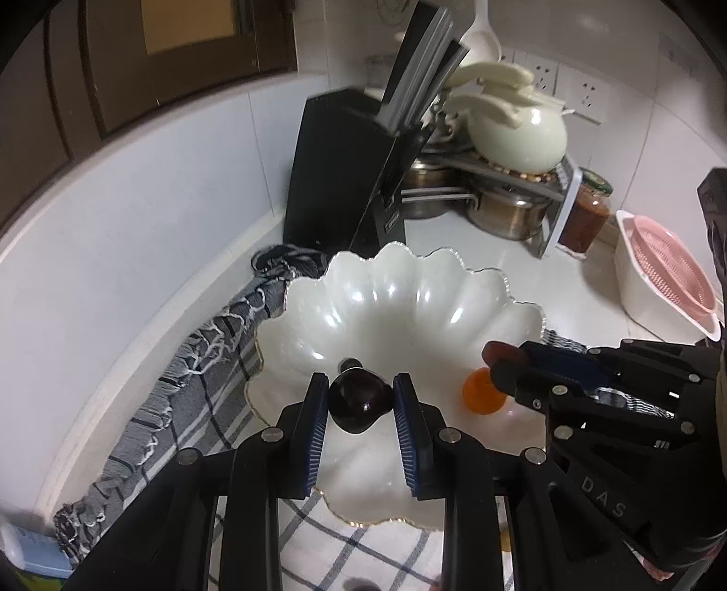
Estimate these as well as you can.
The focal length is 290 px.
Q: How far away from the viewer does the white scalloped bowl at pixel [392, 300] sit? I need it in centimeters.
A: 32.5
Q: Say which is nearer to the lens: pixel [407, 488] or the black-and-white checked cloth at pixel [187, 365].
A: pixel [407, 488]
Q: What's the z-distance of pixel [481, 495] from the camera? I need it in centimeters.
A: 5.1
